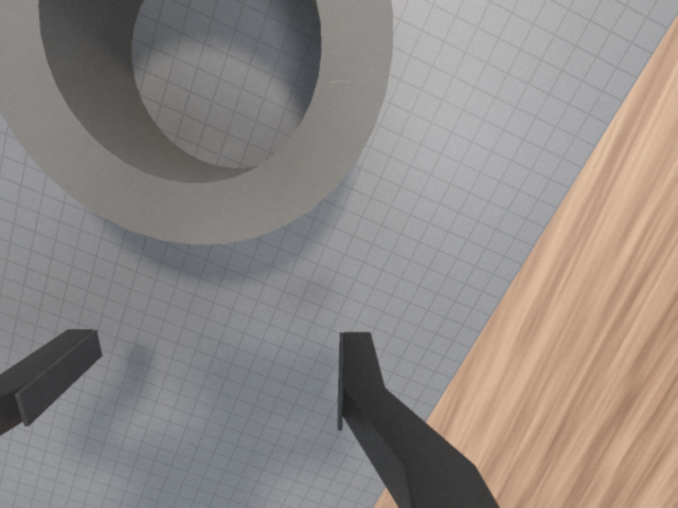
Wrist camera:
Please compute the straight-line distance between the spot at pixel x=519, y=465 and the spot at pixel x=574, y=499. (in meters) 0.040 m.
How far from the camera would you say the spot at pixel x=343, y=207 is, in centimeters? 16.8 cm.
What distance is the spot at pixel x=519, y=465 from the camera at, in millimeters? 208 mm.
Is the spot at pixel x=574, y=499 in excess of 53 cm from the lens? No.
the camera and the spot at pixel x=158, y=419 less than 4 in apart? No.
